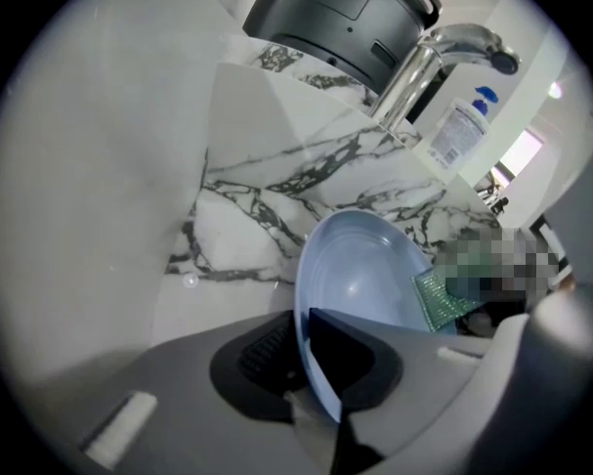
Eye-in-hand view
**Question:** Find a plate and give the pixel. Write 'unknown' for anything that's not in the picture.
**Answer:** (360, 276)

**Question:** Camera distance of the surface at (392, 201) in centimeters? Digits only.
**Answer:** 22

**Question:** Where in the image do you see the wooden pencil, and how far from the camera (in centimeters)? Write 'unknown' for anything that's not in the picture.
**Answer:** unknown

